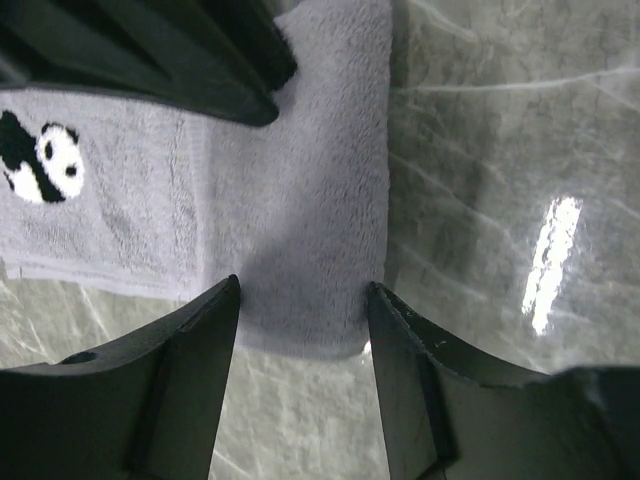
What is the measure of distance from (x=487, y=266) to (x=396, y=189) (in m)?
0.047

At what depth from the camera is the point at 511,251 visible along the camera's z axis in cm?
14.9

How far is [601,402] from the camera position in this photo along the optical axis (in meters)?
0.032

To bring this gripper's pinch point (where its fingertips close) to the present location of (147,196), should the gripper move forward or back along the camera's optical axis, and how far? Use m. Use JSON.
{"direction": "forward", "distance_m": 0.048}

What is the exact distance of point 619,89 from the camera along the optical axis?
125 mm

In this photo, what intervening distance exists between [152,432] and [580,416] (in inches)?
2.84

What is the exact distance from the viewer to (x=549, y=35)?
128mm

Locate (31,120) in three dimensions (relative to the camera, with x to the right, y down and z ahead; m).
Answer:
(-0.159, -0.068, 0.215)

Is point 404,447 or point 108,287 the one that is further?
point 108,287

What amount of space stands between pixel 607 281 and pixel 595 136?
0.052m

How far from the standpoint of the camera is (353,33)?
13.0 cm

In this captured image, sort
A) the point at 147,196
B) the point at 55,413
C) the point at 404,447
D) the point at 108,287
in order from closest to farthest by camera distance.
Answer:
the point at 55,413, the point at 404,447, the point at 147,196, the point at 108,287

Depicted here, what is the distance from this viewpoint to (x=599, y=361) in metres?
0.147

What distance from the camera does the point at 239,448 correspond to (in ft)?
0.754

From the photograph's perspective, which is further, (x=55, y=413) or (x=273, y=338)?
(x=273, y=338)

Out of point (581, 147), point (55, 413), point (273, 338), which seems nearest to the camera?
point (55, 413)

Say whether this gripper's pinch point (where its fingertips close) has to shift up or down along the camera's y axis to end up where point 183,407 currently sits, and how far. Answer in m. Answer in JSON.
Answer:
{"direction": "down", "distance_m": 0.021}

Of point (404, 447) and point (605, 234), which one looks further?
point (605, 234)

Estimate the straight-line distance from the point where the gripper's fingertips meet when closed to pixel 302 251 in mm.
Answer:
14

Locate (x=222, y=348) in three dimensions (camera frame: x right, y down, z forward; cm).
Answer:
(-3.1, 3.4, 12.6)

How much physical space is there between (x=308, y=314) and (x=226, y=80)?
0.089 m

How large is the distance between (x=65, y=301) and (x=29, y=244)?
0.139ft

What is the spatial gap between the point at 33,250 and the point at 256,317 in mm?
179

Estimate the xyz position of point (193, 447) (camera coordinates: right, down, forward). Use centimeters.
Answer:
(-3.2, 5.3, 9.9)

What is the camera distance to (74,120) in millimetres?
203

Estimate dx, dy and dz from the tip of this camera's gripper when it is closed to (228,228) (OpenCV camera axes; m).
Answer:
(-0.032, -0.024, 0.017)

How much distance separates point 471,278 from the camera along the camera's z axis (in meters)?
0.157
